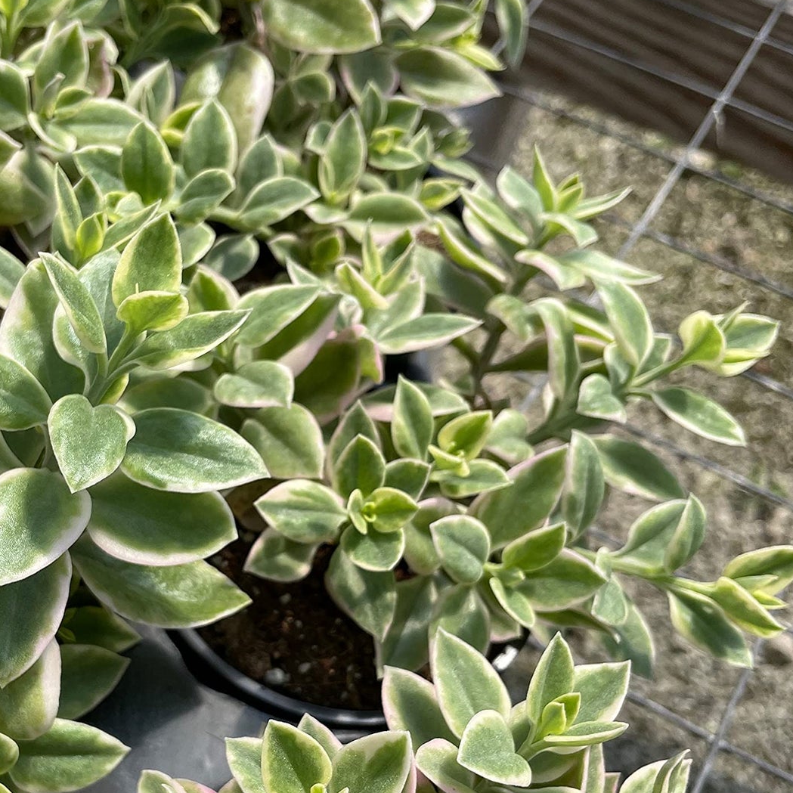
Q: what depth is the black plastic pot at pixel (288, 702) at
A rough figure will do.
A: About 53 cm
